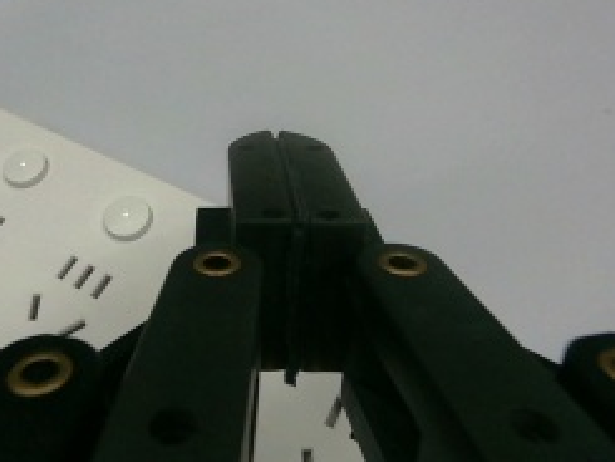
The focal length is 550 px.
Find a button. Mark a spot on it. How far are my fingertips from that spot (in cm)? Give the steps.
Where the fingertips would meet: pixel (284, 213), depth ≈ 11.2 cm
Button: pixel (129, 217), depth ≈ 16.6 cm
Ahead = object depth - fingertip depth = 16.6 - 11.2 = 5.4 cm
Right of the fingertips ≈ -4.2 cm
Down from the fingertips ≈ 0.2 cm
Distance = √(ahead² + right² + down²) = √(5.4² + (-4.2)² + 0.2²) = 6.8 cm
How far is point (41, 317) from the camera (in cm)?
15.2
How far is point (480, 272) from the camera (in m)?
0.18
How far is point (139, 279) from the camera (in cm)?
15.6
